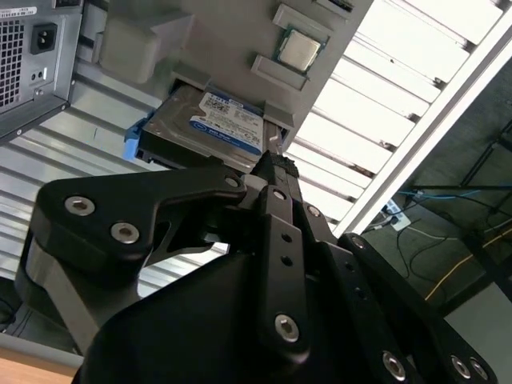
<question>Width across the small chip at <299, 50>, please. Round it.</question>
<answer>3 centimeters</answer>
<question>Compute the depth of the small chip at <299, 50> in camera coordinates. Round it.</question>
<answer>30 centimeters</answer>
